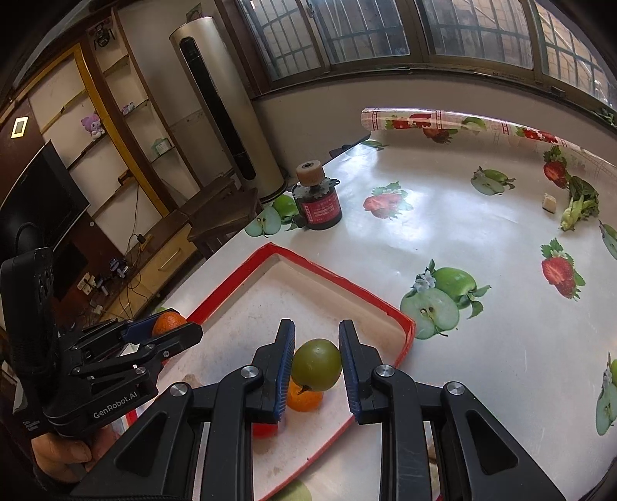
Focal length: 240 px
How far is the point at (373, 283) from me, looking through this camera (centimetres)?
25 centimetres

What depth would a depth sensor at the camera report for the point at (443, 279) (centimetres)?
22 centimetres

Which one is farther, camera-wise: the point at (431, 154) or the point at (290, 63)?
the point at (290, 63)

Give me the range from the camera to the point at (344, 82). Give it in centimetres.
108 centimetres

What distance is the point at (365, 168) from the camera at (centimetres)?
40 centimetres

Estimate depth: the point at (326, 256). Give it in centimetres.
29 centimetres

